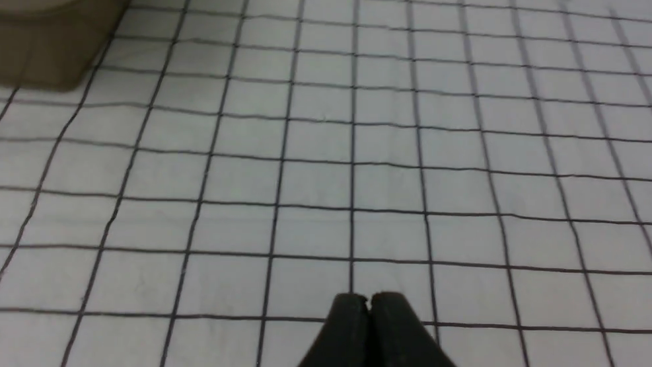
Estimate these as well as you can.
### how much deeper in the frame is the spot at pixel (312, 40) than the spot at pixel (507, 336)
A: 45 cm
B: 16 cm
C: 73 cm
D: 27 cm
B

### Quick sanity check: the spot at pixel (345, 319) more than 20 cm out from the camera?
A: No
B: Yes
A

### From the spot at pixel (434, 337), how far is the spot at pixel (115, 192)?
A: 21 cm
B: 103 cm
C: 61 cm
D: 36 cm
A

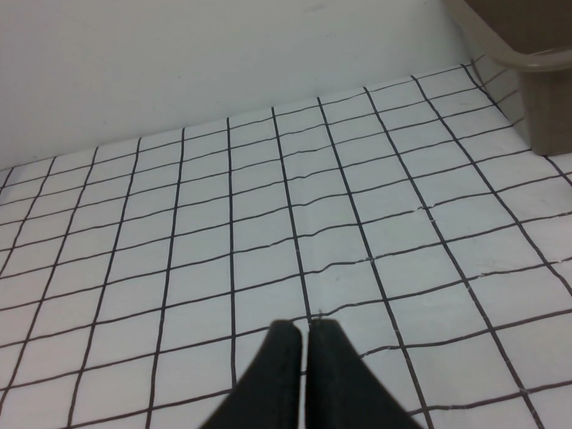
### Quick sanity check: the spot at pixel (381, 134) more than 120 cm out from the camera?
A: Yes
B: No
B

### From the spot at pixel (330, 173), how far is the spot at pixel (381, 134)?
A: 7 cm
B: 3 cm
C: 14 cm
A

